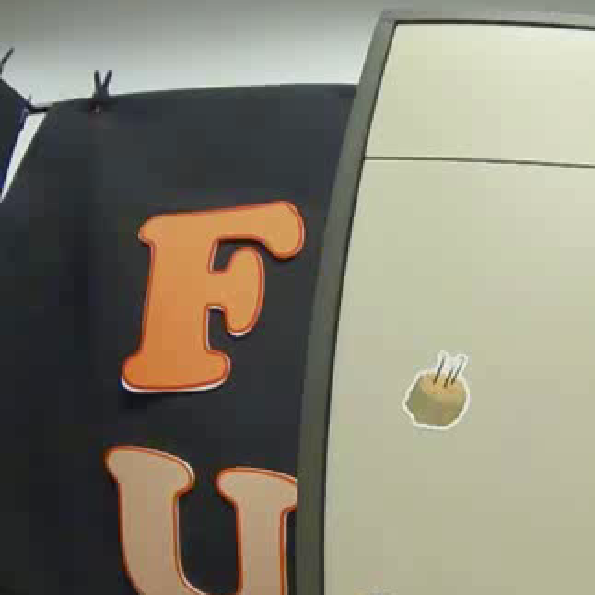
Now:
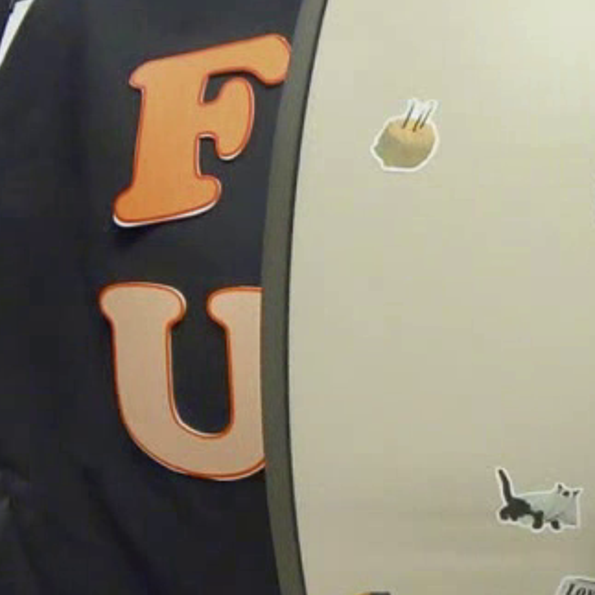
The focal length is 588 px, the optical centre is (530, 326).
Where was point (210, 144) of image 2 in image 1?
[220, 317]
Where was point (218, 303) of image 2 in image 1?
[227, 480]
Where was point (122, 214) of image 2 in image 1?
[130, 378]
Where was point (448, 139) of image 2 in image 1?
[478, 396]
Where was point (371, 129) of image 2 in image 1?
[402, 380]
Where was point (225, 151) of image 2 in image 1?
[235, 327]
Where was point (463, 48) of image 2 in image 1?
[491, 291]
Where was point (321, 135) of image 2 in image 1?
[350, 377]
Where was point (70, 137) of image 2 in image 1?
[79, 280]
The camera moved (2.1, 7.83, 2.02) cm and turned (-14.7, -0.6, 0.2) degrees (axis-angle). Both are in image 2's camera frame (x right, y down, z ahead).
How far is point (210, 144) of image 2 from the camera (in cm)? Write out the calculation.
Same point in image 1: (220, 317)
Lens distortion: too large to triangulate
Depth ≈ 73.6 cm
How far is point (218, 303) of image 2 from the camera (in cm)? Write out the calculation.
Same point in image 1: (227, 480)
Lens distortion: too large to triangulate
Depth ≈ 74.4 cm
